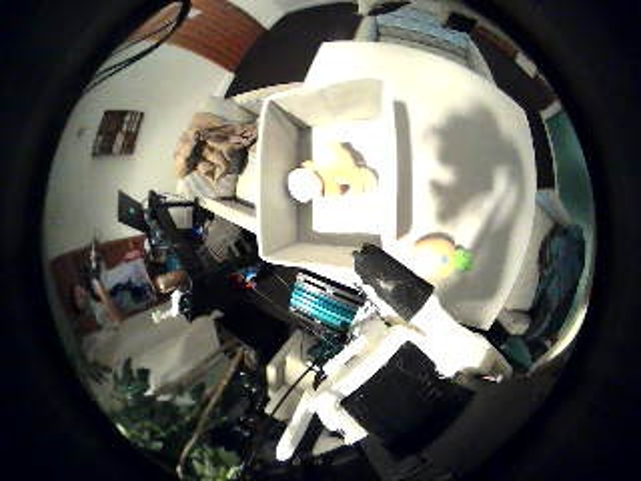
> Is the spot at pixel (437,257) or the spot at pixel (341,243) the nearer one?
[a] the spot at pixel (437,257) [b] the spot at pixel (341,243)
[a]
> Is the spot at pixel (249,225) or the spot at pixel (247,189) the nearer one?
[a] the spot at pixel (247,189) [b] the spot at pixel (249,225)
[b]
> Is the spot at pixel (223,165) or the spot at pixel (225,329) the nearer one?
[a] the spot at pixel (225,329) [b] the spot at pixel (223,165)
[b]
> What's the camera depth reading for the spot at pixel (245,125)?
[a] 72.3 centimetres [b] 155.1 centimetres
[a]
